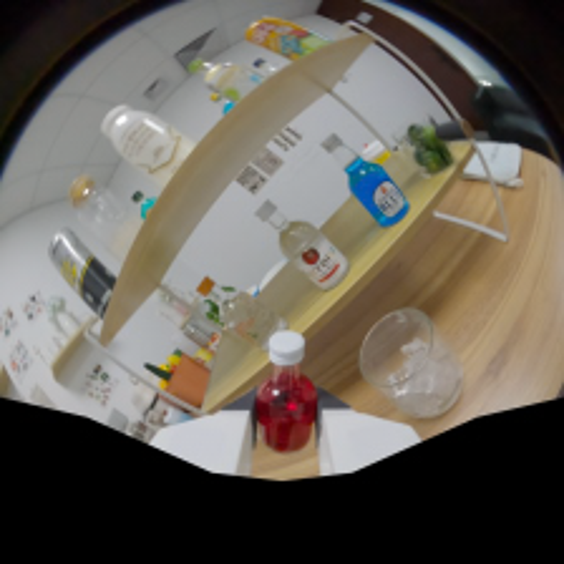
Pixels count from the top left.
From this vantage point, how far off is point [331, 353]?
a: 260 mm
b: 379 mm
b
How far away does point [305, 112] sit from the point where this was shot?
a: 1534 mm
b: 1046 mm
a
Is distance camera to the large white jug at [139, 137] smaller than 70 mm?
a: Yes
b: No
b
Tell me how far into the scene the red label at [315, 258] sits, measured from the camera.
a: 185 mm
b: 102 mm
a
